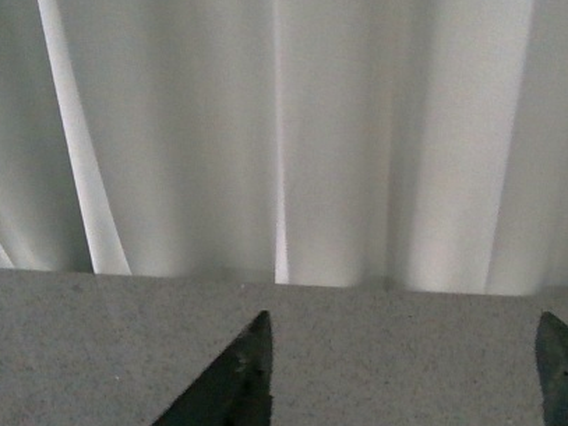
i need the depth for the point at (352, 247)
The point at (352, 247) sits about 0.572 meters away.
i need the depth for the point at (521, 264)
The point at (521, 264) sits about 0.548 meters away.
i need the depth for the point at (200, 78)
The point at (200, 78) sits about 0.517 meters away.
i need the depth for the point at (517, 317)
The point at (517, 317) sits about 0.539 meters away.
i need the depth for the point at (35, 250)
The point at (35, 250) sits about 0.635 meters away.
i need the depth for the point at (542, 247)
The point at (542, 247) sits about 0.537 meters away.
